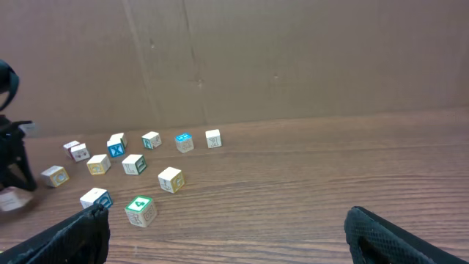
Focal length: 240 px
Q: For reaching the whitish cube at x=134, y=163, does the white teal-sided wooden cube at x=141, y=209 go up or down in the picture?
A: up
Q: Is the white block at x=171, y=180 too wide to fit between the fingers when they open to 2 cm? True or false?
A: true
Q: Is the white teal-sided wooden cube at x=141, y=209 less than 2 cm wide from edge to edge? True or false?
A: false
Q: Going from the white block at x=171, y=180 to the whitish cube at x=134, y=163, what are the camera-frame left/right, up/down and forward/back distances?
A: 8.9 cm left, 1.9 cm up and 6.4 cm forward
